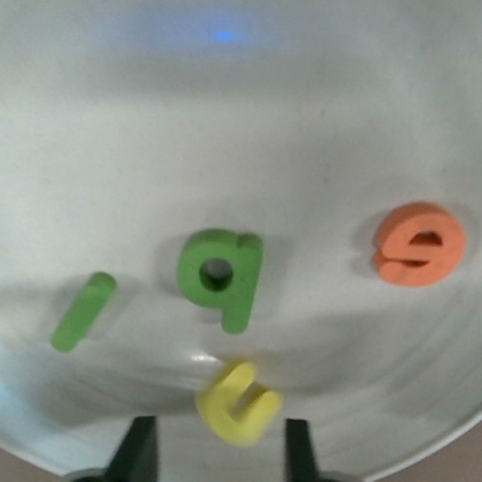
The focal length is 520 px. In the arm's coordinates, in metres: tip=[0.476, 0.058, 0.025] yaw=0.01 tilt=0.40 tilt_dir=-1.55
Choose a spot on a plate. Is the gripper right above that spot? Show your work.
Plate: at (227, 98)
Going straight down, the gripper lands at: (225, 402)
Gap right in the image ~ 0.005 m
Gap up in the image ~ 0.103 m
Image right, in the arm's axes = (cos(yaw), sin(yaw)) = (cos(0.01), sin(0.01)) = (1.000, 0.010)
Image up, in the arm's axes = (-sin(yaw), cos(yaw)) = (-0.010, 1.000)
Move = gap right * image right + gap up * image up = 0.005 * (1.000, 0.010) + 0.103 * (-0.010, 1.000) = (0.004, 0.103) m
Goal = tip + move = (0.476, 0.058) + (0.004, 0.103) = (0.480, 0.161) m
Length of the move = sqrt(0.004**2 + 0.103**2) = 0.103 m
Lined up (within 0.02 m)? 0.103 >= 0.02, so no
